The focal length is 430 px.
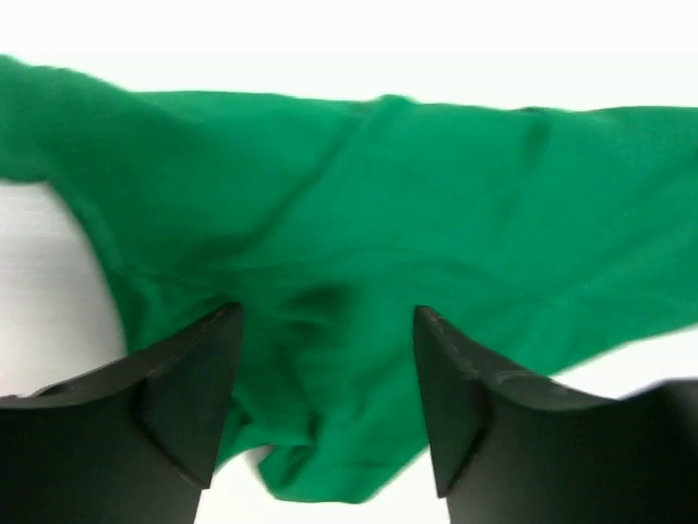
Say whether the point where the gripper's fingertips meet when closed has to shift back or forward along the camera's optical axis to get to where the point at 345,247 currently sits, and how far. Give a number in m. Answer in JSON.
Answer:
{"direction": "forward", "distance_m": 0.023}

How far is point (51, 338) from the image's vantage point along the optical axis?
16.5 centimetres

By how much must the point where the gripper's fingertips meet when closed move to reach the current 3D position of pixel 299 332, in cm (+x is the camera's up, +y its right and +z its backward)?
(-1.2, -1.3, -3.9)

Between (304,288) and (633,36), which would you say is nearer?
(304,288)

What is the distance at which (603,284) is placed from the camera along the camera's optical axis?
0.265m

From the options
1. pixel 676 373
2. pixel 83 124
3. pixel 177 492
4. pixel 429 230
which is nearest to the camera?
pixel 177 492

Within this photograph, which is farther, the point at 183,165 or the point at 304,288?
the point at 304,288

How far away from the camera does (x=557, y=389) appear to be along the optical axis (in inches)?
3.00

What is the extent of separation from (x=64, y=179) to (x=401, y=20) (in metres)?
0.138

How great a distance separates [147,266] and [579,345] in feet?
0.853

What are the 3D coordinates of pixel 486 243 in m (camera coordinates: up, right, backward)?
(0.011, 0.070, -0.205)

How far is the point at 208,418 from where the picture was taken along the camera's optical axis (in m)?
0.116

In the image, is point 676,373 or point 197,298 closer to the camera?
point 197,298

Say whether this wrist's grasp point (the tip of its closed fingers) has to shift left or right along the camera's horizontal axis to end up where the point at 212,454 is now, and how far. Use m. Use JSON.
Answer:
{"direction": "left", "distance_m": 0.031}

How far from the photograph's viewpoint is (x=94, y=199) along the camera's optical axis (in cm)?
14.0

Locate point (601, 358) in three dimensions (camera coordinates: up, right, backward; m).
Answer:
(-0.070, 0.198, -0.323)

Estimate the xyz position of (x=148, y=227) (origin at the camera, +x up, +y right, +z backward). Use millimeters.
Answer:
(13, -66, -146)

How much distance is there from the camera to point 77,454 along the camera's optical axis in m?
0.060

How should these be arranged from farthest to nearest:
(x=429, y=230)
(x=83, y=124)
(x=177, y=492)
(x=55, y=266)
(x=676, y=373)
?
(x=676, y=373) > (x=429, y=230) > (x=55, y=266) > (x=83, y=124) > (x=177, y=492)

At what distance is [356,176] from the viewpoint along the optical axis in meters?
0.164

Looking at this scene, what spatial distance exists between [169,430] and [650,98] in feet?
0.957

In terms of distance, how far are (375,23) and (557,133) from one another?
100 mm

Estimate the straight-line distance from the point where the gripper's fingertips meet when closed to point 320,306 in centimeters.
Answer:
3.3

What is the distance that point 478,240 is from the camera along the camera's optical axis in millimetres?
202

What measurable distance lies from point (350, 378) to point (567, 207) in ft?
0.472

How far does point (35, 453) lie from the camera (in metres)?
0.054

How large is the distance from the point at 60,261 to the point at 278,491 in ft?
0.500
